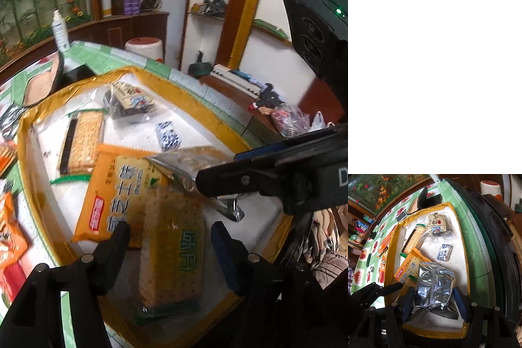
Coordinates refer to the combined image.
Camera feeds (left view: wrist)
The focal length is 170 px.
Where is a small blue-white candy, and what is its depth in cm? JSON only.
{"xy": [168, 135], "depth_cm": 18.1}
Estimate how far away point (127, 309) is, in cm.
11.1
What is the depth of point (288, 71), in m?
0.726
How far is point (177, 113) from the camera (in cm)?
21.3
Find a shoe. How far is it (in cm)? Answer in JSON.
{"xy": [45, 83], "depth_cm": 25.7}
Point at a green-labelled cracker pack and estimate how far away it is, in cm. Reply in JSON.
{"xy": [172, 257], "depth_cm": 10.9}
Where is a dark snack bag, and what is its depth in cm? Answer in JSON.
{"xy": [130, 102], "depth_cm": 17.3}
